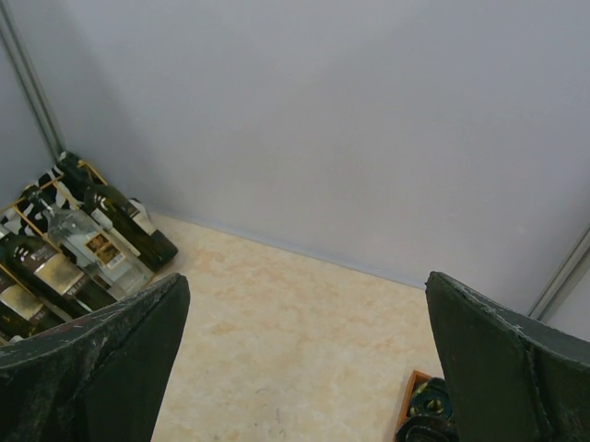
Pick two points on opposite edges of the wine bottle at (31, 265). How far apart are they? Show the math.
Real span ~ 7.5 cm
Edge pixels: (20, 280), (49, 245)
Apparent span = sqrt((49 - 20)**2 + (280 - 245)**2) = 45 px
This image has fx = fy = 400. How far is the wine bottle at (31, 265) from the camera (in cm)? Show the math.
Depth = focal length * real span / apparent span = 400 * 7.5 / 45 = 66.7 cm
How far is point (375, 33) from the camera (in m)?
0.619
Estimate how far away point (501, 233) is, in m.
0.767
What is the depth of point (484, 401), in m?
0.099
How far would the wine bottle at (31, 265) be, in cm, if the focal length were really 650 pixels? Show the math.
Depth = focal length * real span / apparent span = 650 * 7.5 / 45 = 108.3 cm
